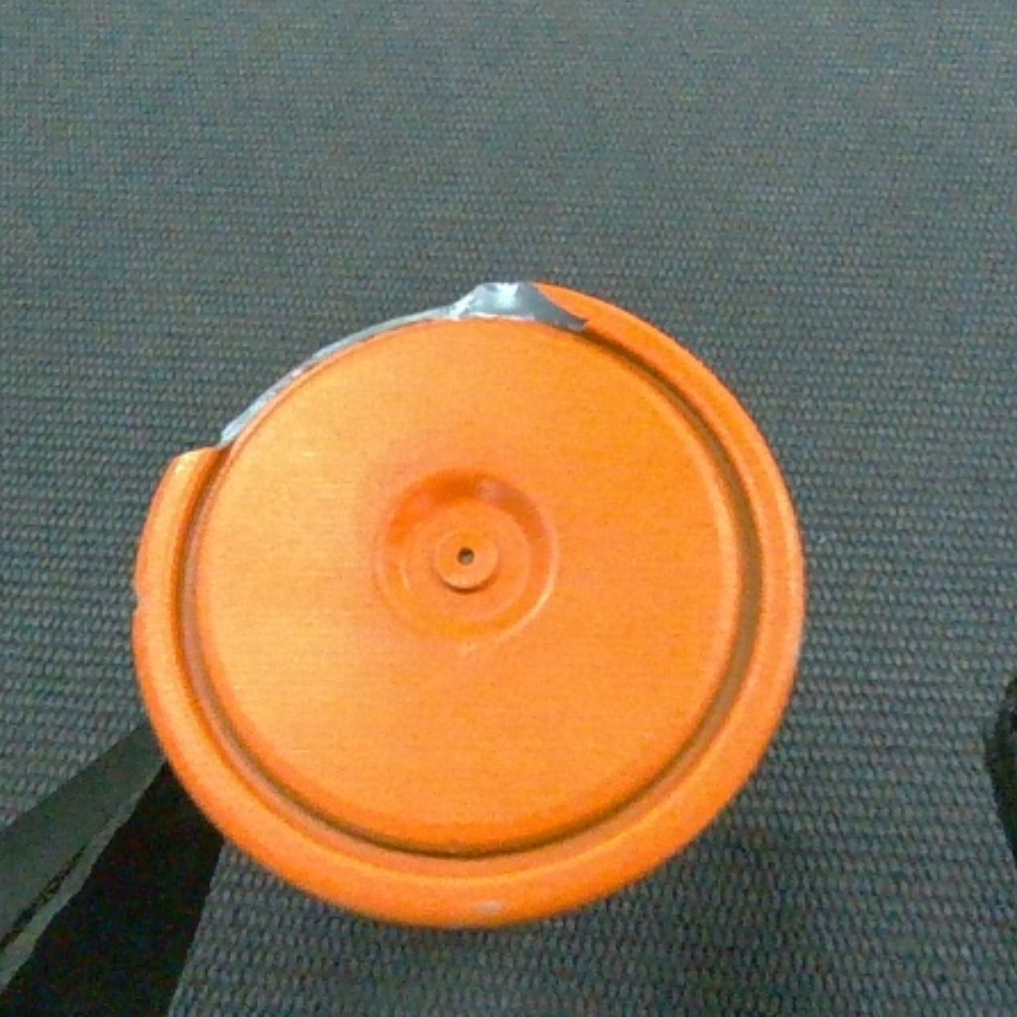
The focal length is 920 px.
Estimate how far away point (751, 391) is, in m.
0.164
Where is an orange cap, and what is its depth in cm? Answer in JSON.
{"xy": [475, 666], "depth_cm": 6.8}
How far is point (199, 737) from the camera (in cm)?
6.8
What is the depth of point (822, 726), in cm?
13.7
